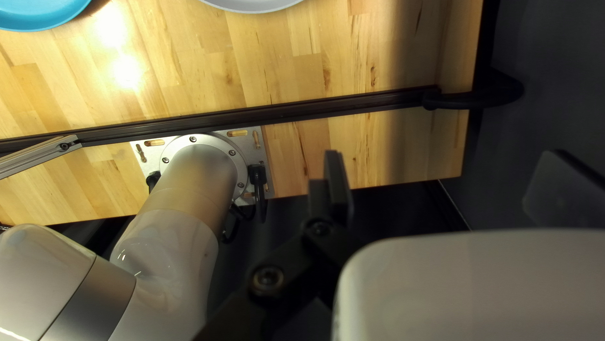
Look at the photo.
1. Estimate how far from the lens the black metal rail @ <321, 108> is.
44.2 cm
